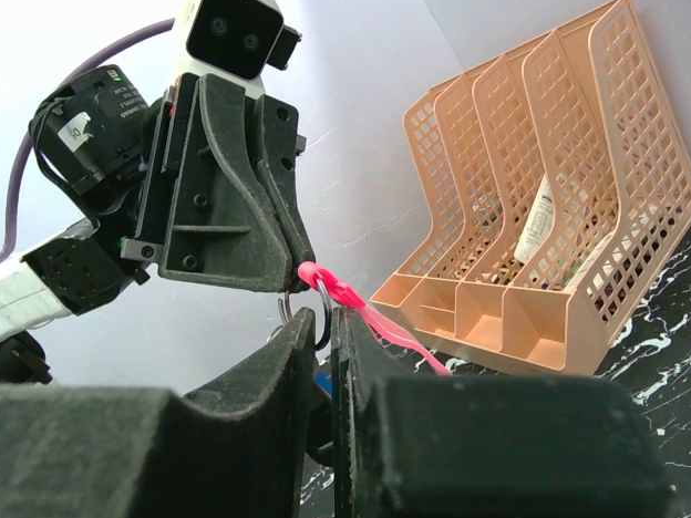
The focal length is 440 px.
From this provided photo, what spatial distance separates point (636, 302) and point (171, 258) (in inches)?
19.43

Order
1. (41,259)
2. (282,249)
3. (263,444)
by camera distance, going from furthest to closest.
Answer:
(41,259), (282,249), (263,444)

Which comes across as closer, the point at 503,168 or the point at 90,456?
the point at 90,456

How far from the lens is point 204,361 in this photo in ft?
2.69

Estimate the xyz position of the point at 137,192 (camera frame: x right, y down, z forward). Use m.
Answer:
(-0.137, -0.044, 0.287)

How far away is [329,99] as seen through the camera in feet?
2.48

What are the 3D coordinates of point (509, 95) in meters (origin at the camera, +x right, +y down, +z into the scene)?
(0.226, -0.224, 0.595)

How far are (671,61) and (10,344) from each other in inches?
29.61

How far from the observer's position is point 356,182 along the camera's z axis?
798 millimetres

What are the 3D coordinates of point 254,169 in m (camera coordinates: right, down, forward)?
(-0.042, -0.041, 0.203)

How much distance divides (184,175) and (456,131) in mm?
540

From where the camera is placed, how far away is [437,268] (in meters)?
0.66

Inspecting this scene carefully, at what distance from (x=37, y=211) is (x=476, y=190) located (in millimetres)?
699

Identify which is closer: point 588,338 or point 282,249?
point 282,249

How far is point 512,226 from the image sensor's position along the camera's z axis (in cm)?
61.3

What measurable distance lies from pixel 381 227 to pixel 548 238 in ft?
1.16

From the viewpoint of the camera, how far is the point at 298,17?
2.343ft

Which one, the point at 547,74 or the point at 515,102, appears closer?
the point at 547,74

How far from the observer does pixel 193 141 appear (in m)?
0.21

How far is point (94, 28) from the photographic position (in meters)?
0.65

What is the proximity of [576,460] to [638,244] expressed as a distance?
1.796 feet

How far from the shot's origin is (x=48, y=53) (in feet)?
2.12

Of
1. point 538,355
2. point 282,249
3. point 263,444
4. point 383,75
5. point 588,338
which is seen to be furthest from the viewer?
point 383,75
